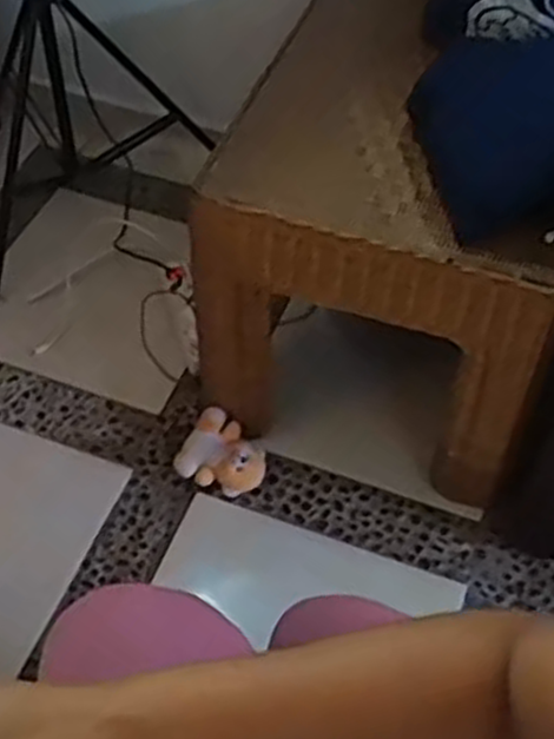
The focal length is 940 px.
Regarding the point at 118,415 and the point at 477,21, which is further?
the point at 118,415

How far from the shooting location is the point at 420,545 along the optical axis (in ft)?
4.213

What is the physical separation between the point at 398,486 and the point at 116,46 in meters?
0.845

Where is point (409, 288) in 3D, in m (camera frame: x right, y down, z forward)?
(0.146, -0.090, 1.025)

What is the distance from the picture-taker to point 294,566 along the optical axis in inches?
49.58

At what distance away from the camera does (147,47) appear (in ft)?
5.062

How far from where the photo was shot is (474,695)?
429 mm

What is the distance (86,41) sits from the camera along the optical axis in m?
1.514

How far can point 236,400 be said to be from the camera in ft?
4.598

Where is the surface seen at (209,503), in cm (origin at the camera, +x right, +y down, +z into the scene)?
(-9.4, 18.6, 130.6)

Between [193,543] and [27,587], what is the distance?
0.225 metres

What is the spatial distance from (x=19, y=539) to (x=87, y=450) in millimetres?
165

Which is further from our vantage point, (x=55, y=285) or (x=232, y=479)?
(x=55, y=285)

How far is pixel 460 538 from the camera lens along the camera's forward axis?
4.242 ft

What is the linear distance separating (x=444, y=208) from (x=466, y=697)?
70.4 cm

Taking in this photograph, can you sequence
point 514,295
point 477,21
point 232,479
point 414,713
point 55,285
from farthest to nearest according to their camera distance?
point 55,285
point 232,479
point 477,21
point 514,295
point 414,713

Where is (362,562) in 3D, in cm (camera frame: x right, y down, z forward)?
(11.5, 25.8, 126.3)

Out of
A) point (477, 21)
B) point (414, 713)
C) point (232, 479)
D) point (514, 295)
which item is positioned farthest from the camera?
point (232, 479)

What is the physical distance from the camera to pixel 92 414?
1.422 meters

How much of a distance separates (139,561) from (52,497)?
0.520ft

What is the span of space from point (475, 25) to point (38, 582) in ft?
2.982

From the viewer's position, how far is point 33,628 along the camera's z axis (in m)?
1.250

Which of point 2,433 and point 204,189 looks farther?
point 2,433
